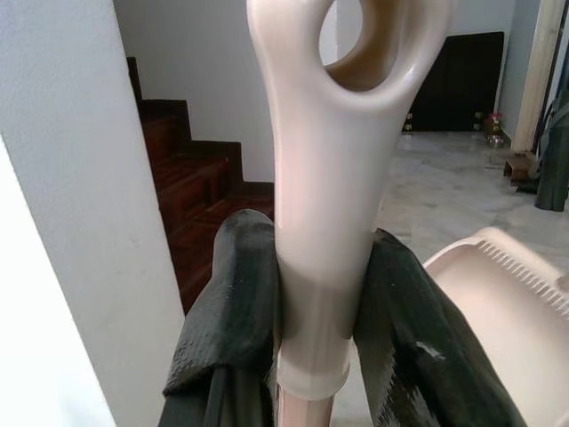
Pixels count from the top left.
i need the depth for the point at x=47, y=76 Somewhere near 0.296 m.
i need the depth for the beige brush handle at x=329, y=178 Somewhere near 0.062 m.
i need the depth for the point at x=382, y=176 Somewhere near 0.068 m.
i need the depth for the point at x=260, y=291 Somewhere near 0.067 m.
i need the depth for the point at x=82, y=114 Somewhere near 0.328 m.
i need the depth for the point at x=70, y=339 Somewhere near 0.350 m.
